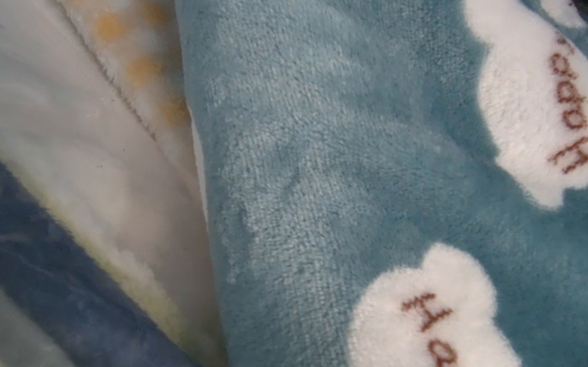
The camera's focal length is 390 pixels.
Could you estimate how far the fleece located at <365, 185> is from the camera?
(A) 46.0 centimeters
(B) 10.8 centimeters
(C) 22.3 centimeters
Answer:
(B) 10.8 centimeters
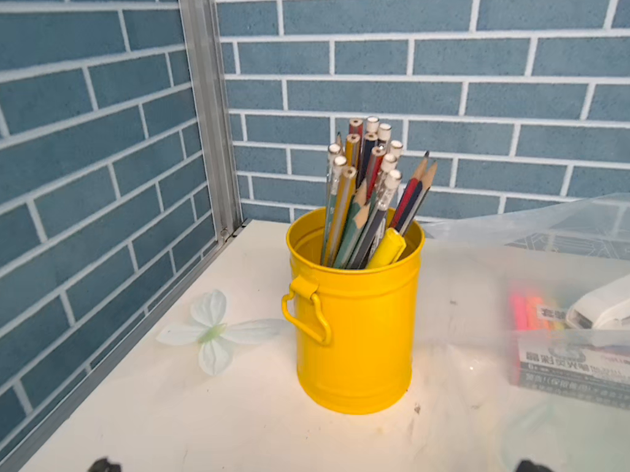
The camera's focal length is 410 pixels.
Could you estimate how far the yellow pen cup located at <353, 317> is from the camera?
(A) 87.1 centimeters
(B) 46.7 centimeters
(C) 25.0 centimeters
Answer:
(C) 25.0 centimeters
